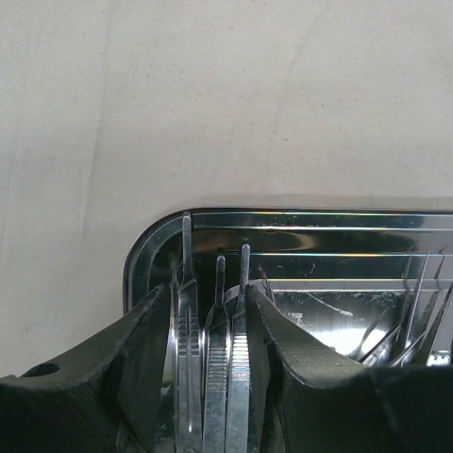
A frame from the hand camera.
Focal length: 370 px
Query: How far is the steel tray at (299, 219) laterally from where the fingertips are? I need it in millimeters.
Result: 40 mm right.
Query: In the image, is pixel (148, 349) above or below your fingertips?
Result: Below.
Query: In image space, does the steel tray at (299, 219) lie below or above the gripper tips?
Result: Above.
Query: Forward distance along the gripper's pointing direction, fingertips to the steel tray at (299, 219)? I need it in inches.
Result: 1.3 in.
